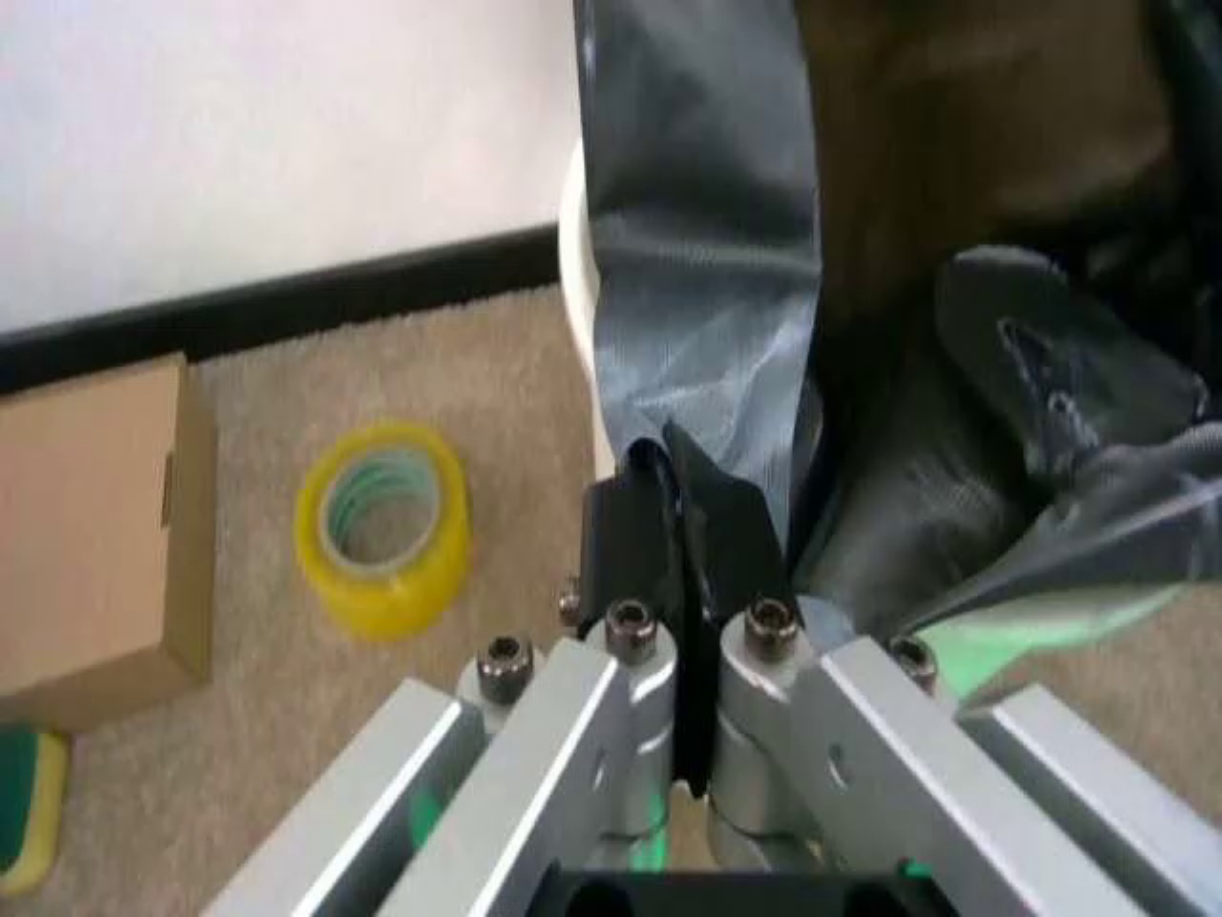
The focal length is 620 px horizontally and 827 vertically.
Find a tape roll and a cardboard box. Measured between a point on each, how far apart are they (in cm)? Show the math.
Tape roll: at (392, 597), depth ≈ 42.5 cm
Cardboard box: at (107, 457), depth ≈ 43.6 cm
Difference across the image ≈ 21.9 cm
Depth difference = 43.6 - 42.5 = 1.1 cm
Distance = sqrt(difference across the image^2 + depth difference^2) = sqrt(21.9^2 + 1.1^2) = 21.9 cm
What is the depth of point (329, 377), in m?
0.550
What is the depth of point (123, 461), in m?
0.435
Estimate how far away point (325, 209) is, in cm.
51.2
